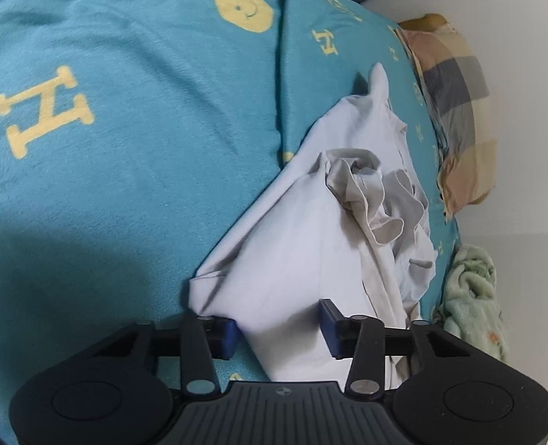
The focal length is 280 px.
how far away is the spot at (136,361) from the camera in this shot
Measure in cm. Answer: 6.7 centimeters
Looking at this photo, what's the depth of the spot at (129,165) (cm)? Answer: 12.3 centimeters
Give the depth of the spot at (160,55) relative to the camera. Measure in cm. Answer: 13.5 centimeters
checking depth order, the spot at (504,346) or the spot at (431,40) nearer the camera? Answer: the spot at (504,346)
